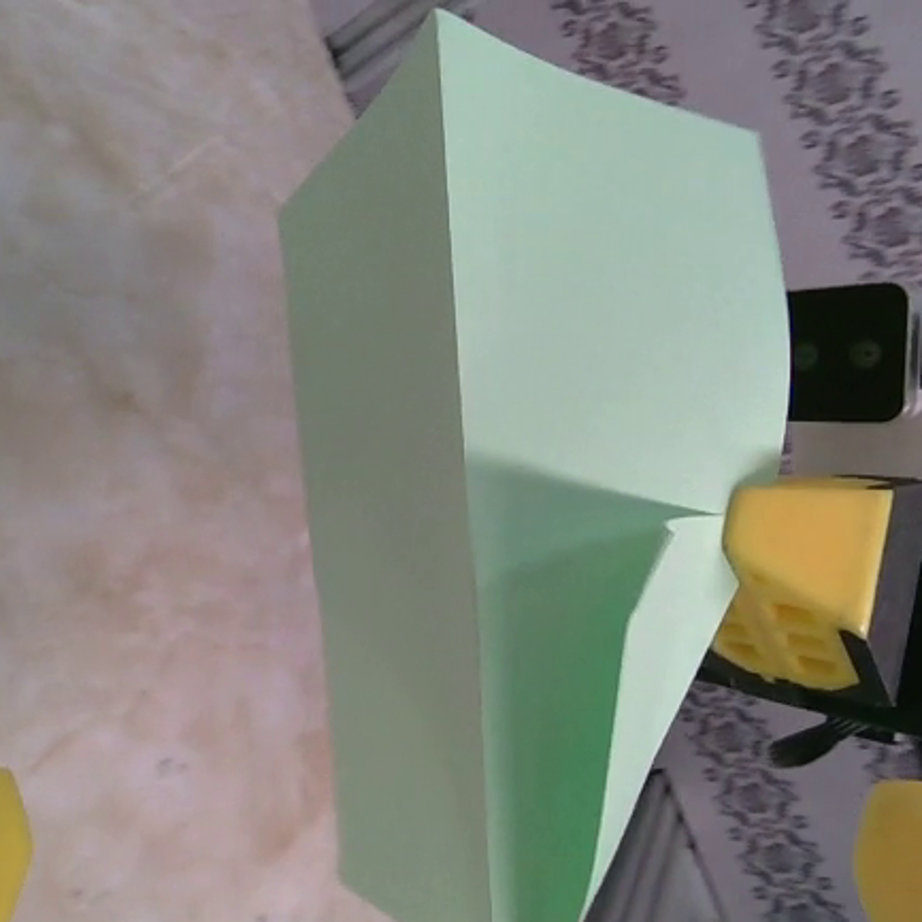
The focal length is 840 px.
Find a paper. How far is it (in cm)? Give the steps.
Position in the image: (541, 333)
Opposite edges: (511, 49), (592, 893)
Size in pixels = √((592 − 511)² + (893 − 49)²) = 848 px
Actual size ≈ 13.9 cm
Distance = focal length × actual size ÷ size in pixels = 840 × 13.9 ÷ 848 = 13.8 cm
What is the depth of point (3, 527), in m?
0.283
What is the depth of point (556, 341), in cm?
14.6
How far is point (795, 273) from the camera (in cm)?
64.0
